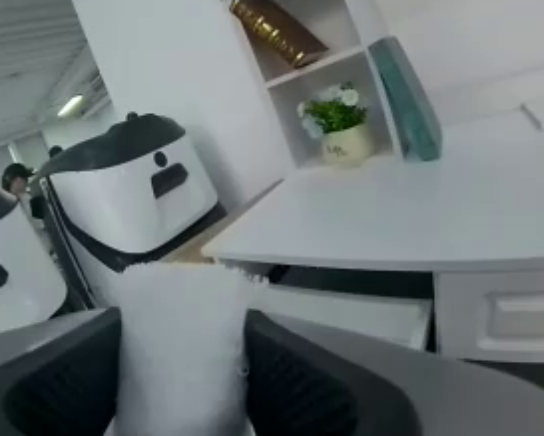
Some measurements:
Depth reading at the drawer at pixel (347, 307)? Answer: 51.8cm
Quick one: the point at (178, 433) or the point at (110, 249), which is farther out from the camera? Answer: The point at (110, 249)
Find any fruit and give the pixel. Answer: Fruit not found
